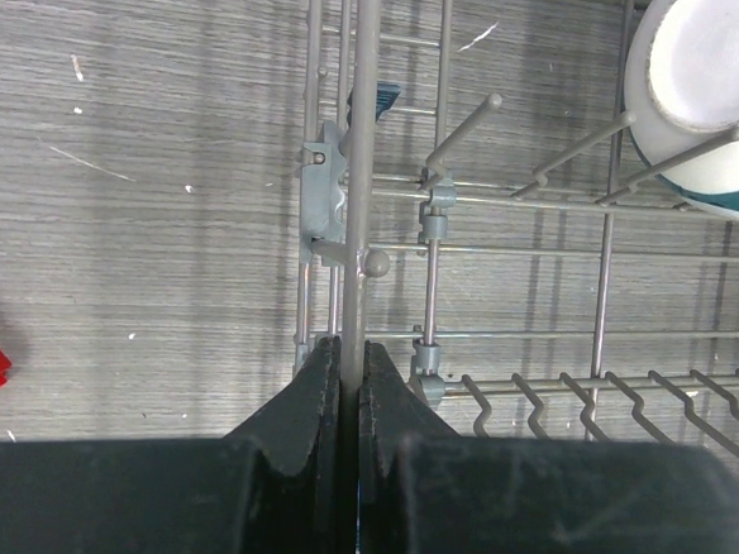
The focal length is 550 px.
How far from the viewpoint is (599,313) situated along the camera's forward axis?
0.301 metres

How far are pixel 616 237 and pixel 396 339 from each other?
0.451 ft

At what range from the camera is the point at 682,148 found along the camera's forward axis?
193mm

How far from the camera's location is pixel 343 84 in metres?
0.248

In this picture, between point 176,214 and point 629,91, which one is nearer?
point 629,91

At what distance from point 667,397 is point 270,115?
10.88 inches

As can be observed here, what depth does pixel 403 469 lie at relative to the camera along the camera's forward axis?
0.110 ft

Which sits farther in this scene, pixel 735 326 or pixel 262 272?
pixel 735 326

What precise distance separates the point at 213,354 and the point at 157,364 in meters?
0.026

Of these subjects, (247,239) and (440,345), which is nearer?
(247,239)

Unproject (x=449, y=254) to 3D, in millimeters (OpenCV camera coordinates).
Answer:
(41, -11, 283)

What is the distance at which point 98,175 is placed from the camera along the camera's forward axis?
238 mm

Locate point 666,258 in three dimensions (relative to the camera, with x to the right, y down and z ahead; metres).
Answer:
(0.169, -0.010, 0.315)

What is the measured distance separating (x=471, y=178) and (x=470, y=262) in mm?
43

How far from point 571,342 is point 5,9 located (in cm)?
31.3

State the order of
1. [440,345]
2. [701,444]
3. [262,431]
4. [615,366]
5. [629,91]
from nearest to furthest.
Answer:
[262,431]
[629,91]
[440,345]
[615,366]
[701,444]

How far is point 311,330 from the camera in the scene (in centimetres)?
26.2

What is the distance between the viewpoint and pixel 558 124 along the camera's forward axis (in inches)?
11.41

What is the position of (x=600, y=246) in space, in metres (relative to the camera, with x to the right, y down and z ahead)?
(0.127, -0.017, 0.305)

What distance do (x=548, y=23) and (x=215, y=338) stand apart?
0.754ft

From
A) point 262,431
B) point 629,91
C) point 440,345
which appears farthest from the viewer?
point 440,345

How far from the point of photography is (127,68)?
0.236 meters

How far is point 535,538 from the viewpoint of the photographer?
3.0 centimetres
